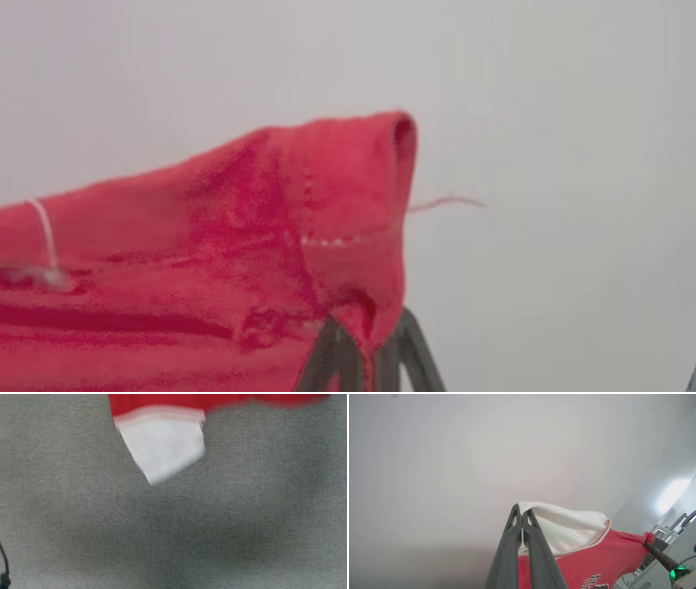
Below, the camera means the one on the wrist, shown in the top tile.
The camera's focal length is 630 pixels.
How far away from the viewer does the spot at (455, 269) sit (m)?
0.323
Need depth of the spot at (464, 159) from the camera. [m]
0.341
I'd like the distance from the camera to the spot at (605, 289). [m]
0.351
